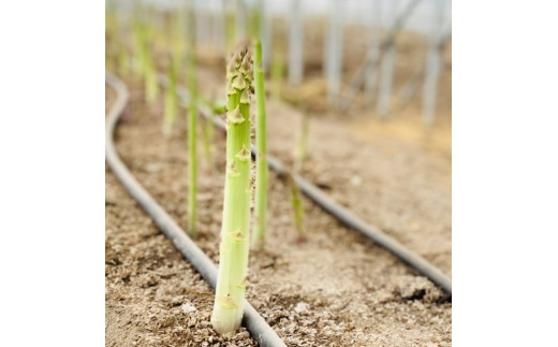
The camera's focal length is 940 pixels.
From the image, estimate how long the pale green stalk near (235,201) really is. ~23.1 cm
Please work out how wide the black irrigation tube near (343,211) is. ~1.4 cm
From this photo, how wide is the pale green stalk near (235,201)? ~1.9 cm
Length of the background asparagus spear near (261,150) (longest side)? ~22.0 cm
Camera-to-pale green stalk near (235,201) range? ~77.2 cm
